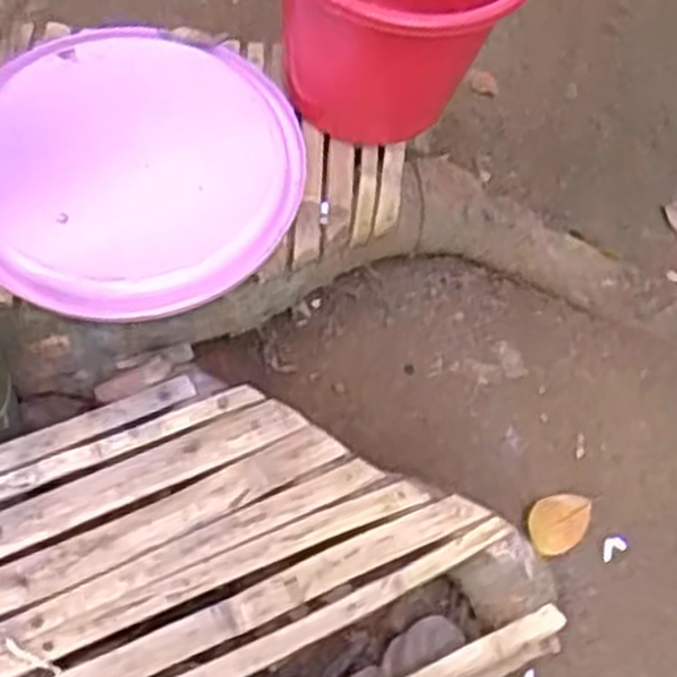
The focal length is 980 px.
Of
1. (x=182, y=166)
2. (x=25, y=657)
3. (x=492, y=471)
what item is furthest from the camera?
(x=492, y=471)

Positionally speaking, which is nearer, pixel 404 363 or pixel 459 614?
pixel 459 614

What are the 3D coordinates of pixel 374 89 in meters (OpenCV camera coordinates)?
(0.039, -0.268, 1.046)

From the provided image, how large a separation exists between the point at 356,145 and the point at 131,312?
34.1 cm

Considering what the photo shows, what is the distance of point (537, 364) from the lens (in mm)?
1316

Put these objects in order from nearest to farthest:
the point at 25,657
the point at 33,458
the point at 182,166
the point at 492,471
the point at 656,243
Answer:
the point at 25,657 < the point at 33,458 < the point at 182,166 < the point at 492,471 < the point at 656,243

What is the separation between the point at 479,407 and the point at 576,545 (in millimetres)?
202

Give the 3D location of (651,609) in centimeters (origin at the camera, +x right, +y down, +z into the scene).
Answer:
(37.4, 32.3, 122.0)

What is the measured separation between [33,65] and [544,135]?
0.799m

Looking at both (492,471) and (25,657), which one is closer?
(25,657)

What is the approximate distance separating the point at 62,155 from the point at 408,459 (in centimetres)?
55.5

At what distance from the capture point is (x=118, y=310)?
1.011m

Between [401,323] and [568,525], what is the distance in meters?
0.326

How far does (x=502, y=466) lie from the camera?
48.94 inches

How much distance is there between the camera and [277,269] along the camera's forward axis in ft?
3.471

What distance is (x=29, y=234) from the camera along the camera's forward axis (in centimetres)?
101.1

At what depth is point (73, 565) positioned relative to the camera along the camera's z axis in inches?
36.19

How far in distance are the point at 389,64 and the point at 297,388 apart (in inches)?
17.67

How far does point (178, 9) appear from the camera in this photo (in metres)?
1.609

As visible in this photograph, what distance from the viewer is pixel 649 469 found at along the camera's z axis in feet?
4.260

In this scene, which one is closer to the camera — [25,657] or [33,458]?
[25,657]

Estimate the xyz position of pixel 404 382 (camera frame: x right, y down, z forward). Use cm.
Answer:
(8.5, 5.6, 128.2)

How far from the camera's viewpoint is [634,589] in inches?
48.33
